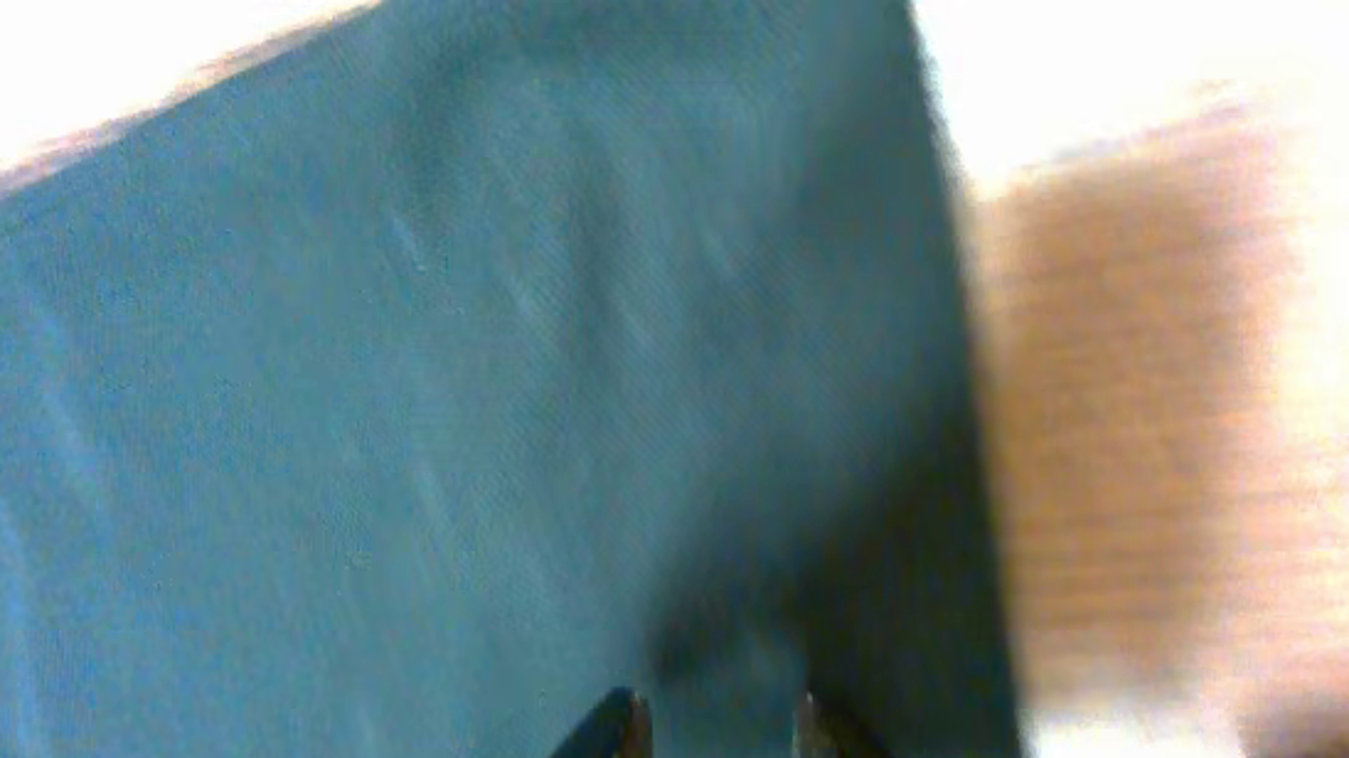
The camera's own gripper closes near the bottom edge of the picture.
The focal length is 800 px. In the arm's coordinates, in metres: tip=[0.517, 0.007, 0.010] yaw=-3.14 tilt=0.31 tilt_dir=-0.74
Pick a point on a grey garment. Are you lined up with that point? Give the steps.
Grey garment: at (456, 402)
Going straight down, the gripper lands at: (738, 683)
Error right in the image ≈ -0.040 m
Error up in the image ≈ 0.035 m
Image right, in the arm's axes = (cos(yaw), sin(yaw)) = (cos(-3.14), sin(-3.14)) = (-1.000, -0.002)
Image up, in the arm's axes = (-sin(yaw), cos(yaw)) = (0.002, -1.000)
Move = error right × image right + error up × image up = -0.040 × (-1.000, -0.002) + 0.035 × (0.002, -1.000) = (0.040, -0.035) m
Target = tip + move = (0.517, 0.007) + (0.040, -0.035) = (0.557, -0.028) m
Length of the move = √(0.040² + (-0.035)²) = 0.053 m
Lined up (within 0.02 m)? 0.053 ≥ 0.02, so no
